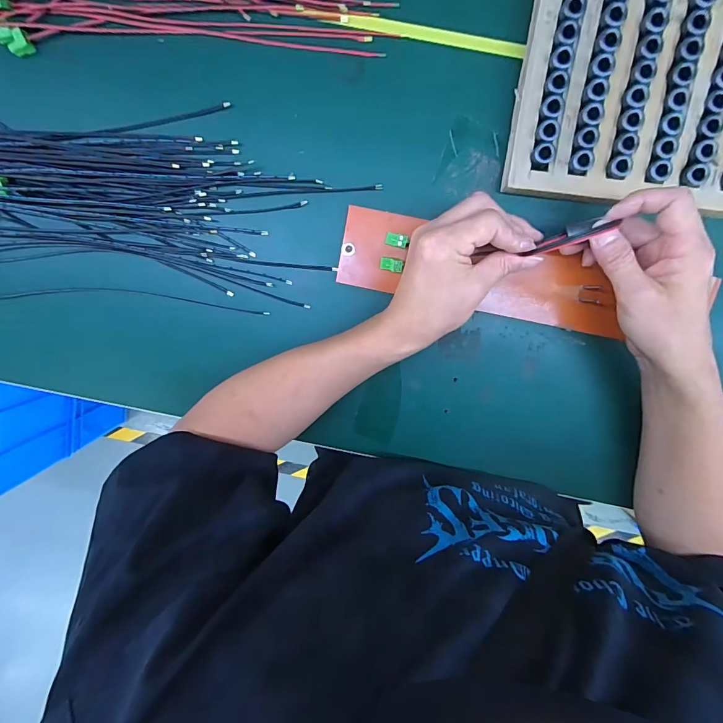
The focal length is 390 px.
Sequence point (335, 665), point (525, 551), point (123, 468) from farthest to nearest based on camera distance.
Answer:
point (123, 468) → point (525, 551) → point (335, 665)

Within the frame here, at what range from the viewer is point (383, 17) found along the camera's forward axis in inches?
13.39

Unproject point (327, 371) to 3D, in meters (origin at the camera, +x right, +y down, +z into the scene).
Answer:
(-0.030, 0.009, 0.341)

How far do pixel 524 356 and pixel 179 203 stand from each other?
1.211 ft

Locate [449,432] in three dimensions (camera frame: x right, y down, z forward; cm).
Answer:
(9.4, 7.6, 41.9)

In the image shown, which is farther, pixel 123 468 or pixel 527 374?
pixel 527 374

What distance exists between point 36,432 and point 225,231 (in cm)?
84.0

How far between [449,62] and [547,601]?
423 mm

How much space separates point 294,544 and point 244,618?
5.5cm

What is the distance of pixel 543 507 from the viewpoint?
374mm

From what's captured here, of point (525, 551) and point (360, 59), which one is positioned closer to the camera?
point (525, 551)

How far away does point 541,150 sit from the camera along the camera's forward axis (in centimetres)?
32.6

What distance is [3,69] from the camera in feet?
1.18

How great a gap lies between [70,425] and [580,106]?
1.18 m

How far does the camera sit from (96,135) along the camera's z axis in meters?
0.37

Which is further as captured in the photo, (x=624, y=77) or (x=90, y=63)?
(x=90, y=63)

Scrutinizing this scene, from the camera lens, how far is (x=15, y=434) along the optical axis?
844 mm

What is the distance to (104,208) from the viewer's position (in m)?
0.38

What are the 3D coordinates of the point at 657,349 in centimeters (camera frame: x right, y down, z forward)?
(22.9, -0.9, 30.3)

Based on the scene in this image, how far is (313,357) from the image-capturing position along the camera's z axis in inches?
13.57

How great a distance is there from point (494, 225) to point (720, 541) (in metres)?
0.33

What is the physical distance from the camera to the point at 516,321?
0.38m

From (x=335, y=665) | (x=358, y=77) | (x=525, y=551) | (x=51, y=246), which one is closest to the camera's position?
(x=335, y=665)
